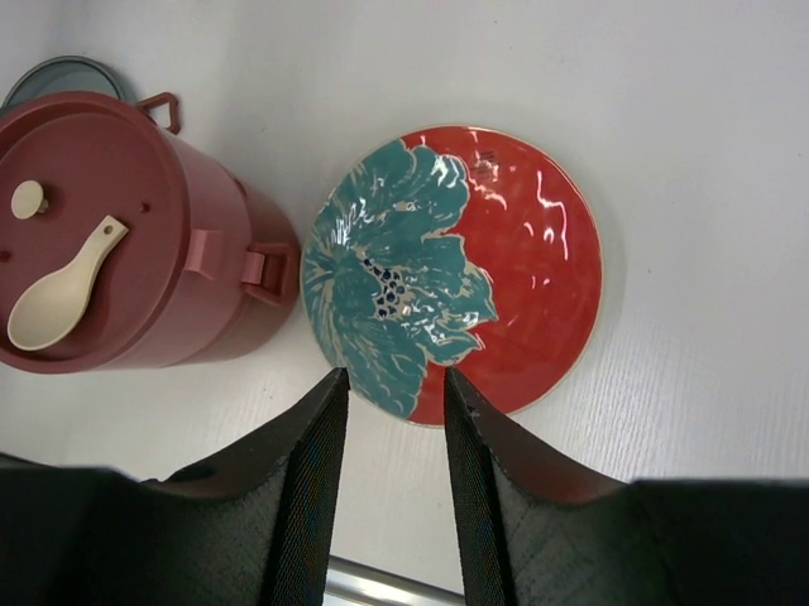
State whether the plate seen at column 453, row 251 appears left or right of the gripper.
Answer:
Right.
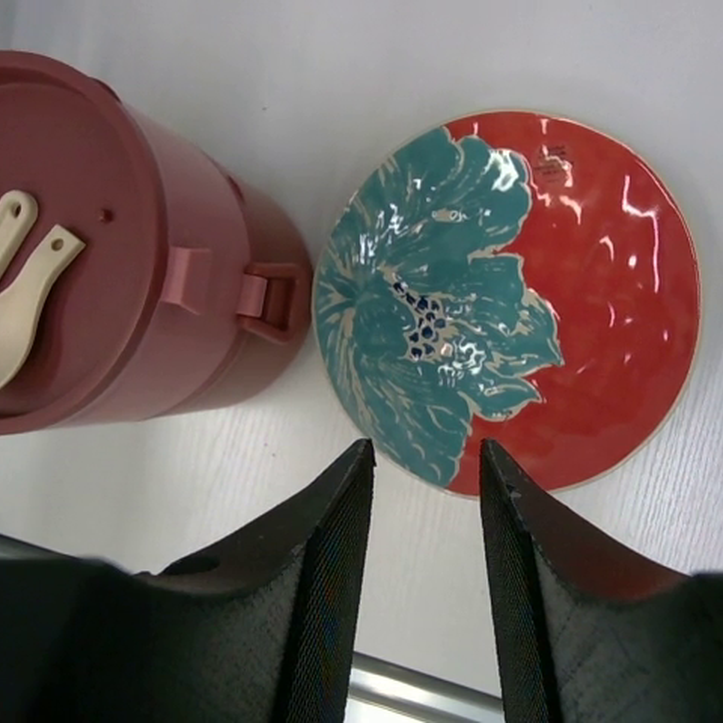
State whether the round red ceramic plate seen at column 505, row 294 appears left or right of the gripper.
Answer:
Right.
